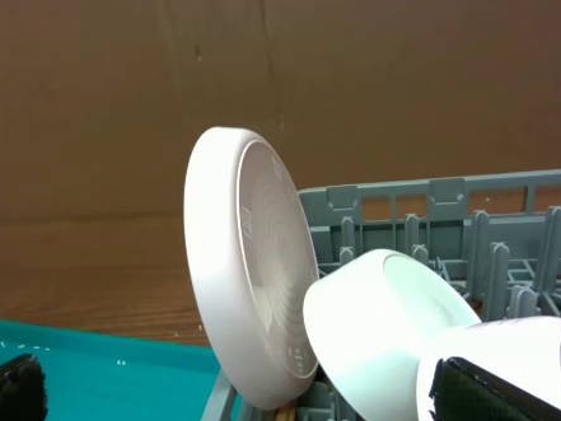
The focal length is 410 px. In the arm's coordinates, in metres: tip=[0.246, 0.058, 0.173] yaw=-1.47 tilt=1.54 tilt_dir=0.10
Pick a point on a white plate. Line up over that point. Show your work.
White plate: pixel (249, 281)
Spot straight below the gripper: below the picture
Error right in the picture ≈ -0.002 m
Error up in the picture ≈ 0.097 m
Picture right, in the arm's axes = (cos(yaw), sin(yaw)) = (cos(-1.47), sin(-1.47)) = (0.101, -0.995)
Picture up, in the arm's axes = (-sin(yaw), cos(yaw)) = (0.995, 0.101)
Move = error right · picture right + error up · picture up = -0.002 · (0.101, -0.995) + 0.097 · (0.995, 0.101) = (0.096, 0.012) m
Goal = tip + move = (0.246, 0.058) + (0.096, 0.012) = (0.342, 0.070) m
Distance to move = √(0.096² + 0.012²) = 0.097 m
Already lined up (within 0.02 m)? 0.097 ≥ 0.02, so no
